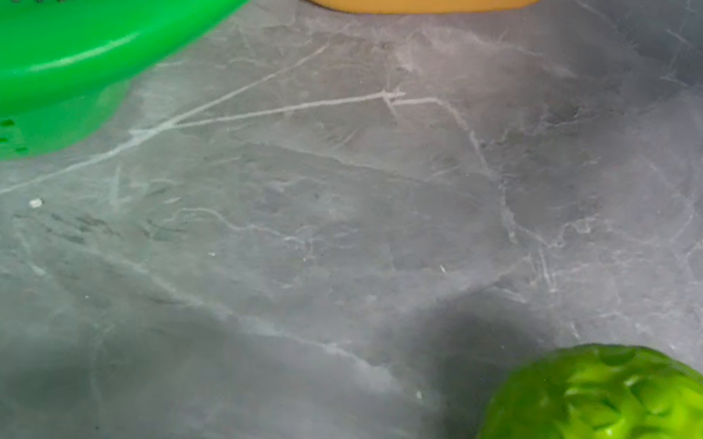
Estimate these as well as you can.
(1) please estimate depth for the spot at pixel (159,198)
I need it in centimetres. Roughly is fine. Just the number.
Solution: 19
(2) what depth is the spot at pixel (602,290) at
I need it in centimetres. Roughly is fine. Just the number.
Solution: 23
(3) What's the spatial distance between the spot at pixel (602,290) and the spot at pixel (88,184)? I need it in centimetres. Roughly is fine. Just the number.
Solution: 18
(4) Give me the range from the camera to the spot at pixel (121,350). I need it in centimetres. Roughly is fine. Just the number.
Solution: 17
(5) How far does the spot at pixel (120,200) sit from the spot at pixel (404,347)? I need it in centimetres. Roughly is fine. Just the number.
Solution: 10
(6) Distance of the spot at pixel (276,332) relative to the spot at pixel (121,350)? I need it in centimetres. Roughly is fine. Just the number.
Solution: 4
